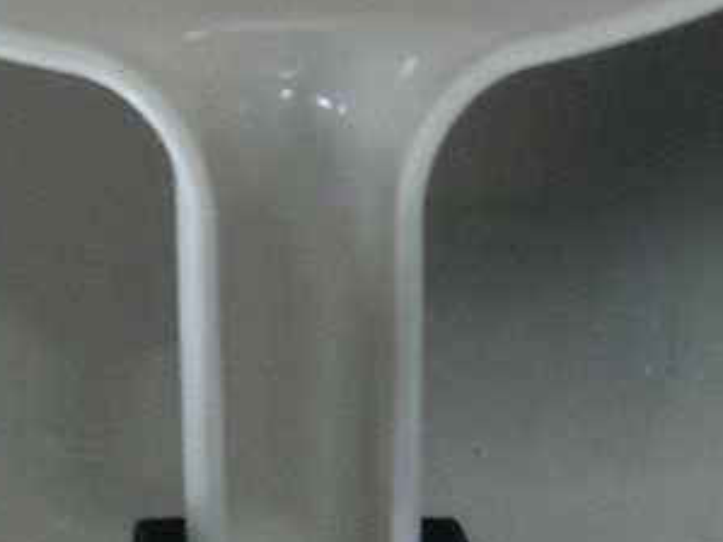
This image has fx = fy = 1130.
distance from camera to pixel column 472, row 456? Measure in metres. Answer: 0.235 m
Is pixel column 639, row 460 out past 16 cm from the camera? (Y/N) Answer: Y
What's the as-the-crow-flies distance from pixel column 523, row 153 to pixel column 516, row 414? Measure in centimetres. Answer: 5.4 cm
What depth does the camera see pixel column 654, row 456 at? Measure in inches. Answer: 9.5 in
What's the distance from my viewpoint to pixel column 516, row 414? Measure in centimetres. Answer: 23.3 cm
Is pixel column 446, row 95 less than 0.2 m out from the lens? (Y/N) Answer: Y
